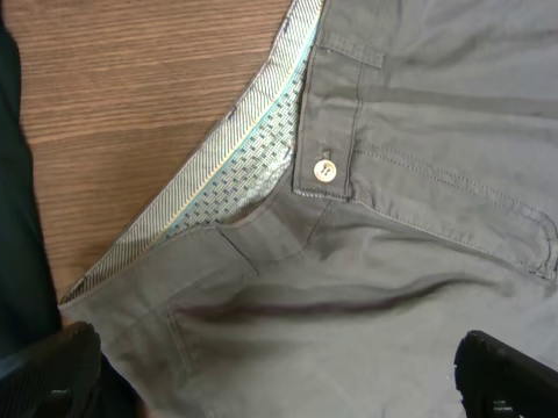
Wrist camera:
Please indicate whether the robot's gripper is to the left or right of the black garment at <8, 318> in the image. right
Moving the black garment at <8, 318> horizontally to reach the grey cloth at <293, 314>: right or left? right
Is advancing the gripper 22 centimeters enough to take its fingertips past the grey cloth at <293, 314>? yep
